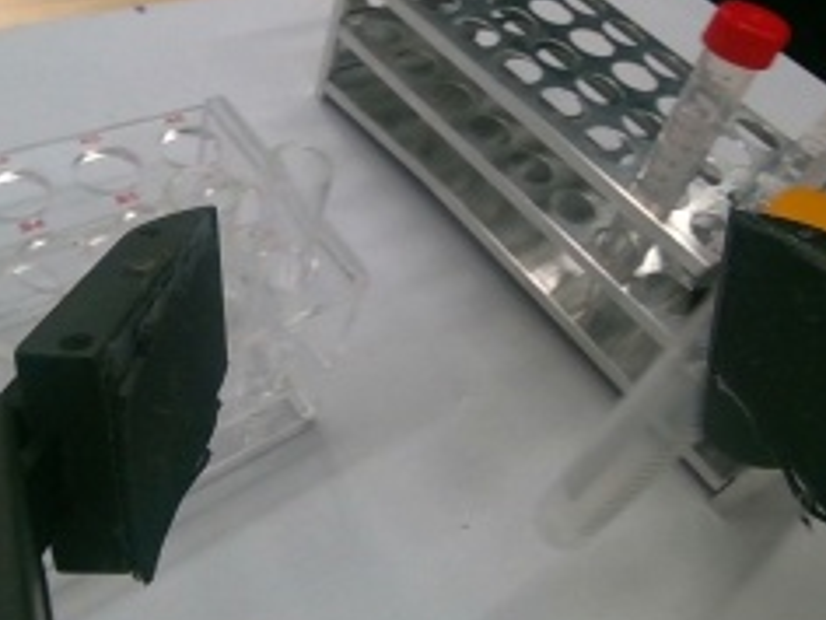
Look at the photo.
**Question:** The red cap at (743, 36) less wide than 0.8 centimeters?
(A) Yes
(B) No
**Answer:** (B) No

